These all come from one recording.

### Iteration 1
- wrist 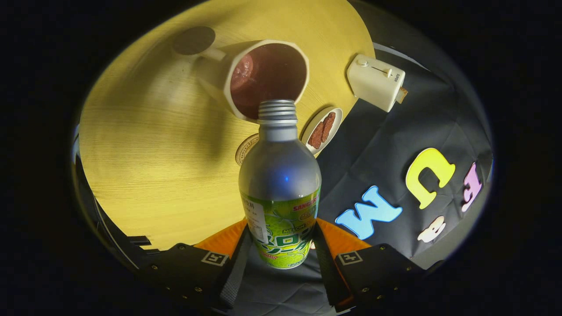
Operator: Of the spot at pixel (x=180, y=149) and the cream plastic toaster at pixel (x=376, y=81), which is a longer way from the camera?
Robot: The cream plastic toaster at pixel (x=376, y=81)
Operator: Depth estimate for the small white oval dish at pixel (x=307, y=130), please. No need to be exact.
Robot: 41 centimetres
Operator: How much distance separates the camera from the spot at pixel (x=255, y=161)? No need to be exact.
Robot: 9 centimetres

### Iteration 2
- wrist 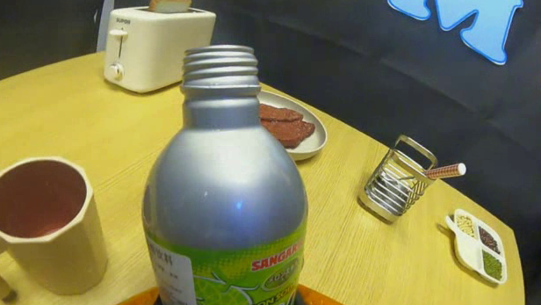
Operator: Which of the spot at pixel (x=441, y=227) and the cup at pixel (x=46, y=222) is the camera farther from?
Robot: The spot at pixel (x=441, y=227)
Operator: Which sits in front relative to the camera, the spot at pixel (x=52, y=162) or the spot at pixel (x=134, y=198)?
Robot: The spot at pixel (x=52, y=162)
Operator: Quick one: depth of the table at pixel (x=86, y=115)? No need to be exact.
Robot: 40 centimetres
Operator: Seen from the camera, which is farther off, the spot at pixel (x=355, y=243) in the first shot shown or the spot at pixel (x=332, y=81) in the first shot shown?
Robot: The spot at pixel (x=332, y=81) in the first shot shown
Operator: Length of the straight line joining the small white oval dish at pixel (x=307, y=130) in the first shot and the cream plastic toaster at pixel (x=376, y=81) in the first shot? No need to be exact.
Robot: 26 centimetres

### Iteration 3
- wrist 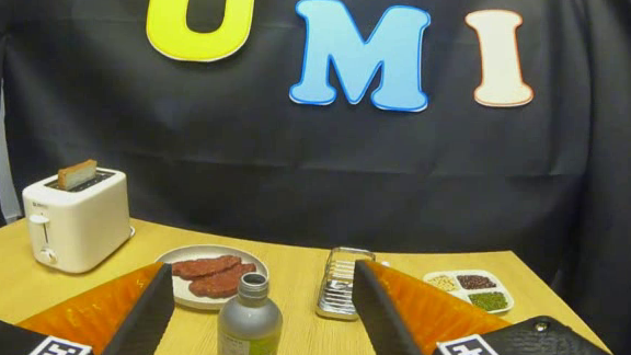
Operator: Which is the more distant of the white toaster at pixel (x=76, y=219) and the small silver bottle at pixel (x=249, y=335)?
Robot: The white toaster
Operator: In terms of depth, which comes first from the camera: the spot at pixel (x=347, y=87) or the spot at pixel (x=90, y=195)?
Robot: The spot at pixel (x=90, y=195)
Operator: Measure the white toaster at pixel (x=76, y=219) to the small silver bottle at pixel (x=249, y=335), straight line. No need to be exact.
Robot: 38 centimetres
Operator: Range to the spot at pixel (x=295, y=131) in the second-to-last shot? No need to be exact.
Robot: 46 centimetres
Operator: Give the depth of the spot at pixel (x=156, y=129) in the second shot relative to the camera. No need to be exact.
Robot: 40 centimetres
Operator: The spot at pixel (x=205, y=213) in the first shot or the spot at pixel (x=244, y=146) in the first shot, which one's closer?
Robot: The spot at pixel (x=244, y=146) in the first shot
